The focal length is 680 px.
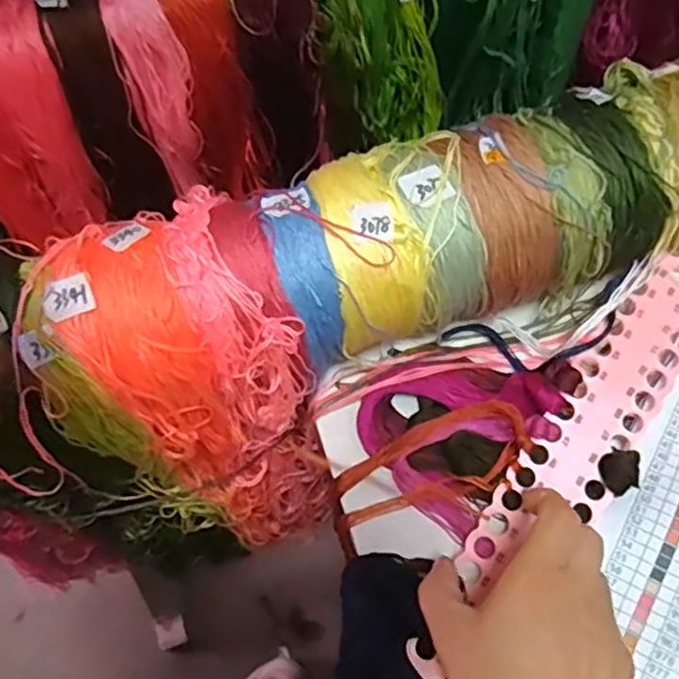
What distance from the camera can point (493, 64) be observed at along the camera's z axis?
52.0cm

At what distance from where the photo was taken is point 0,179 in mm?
441

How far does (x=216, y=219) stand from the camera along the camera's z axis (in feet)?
1.196

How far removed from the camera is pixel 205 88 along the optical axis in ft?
1.449

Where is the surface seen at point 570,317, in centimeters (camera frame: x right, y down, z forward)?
(15.1, -1.3, 44.6)

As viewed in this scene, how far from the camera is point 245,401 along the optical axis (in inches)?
15.83

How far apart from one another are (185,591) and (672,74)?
116.4 centimetres

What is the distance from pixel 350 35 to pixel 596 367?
257 millimetres

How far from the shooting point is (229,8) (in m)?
0.406

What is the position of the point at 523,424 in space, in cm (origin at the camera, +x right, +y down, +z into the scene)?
(10.8, 5.0, 39.8)

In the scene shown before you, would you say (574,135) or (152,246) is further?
(574,135)

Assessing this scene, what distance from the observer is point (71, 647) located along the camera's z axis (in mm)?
1212

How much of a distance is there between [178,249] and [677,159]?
0.284m

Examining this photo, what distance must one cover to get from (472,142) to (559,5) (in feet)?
0.598

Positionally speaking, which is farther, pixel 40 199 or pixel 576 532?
pixel 40 199

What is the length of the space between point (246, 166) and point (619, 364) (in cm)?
28.9

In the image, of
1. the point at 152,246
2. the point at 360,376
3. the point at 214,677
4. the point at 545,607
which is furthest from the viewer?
the point at 214,677

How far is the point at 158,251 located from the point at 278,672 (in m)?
1.019

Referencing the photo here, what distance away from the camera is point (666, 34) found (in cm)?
52.7

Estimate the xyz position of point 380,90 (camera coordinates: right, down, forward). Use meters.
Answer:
(0.028, -0.172, 0.476)

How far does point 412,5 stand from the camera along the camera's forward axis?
0.439 meters

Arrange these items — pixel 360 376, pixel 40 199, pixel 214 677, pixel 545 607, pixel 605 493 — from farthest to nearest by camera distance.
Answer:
pixel 214 677, pixel 40 199, pixel 360 376, pixel 605 493, pixel 545 607

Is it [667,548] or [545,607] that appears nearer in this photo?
[545,607]
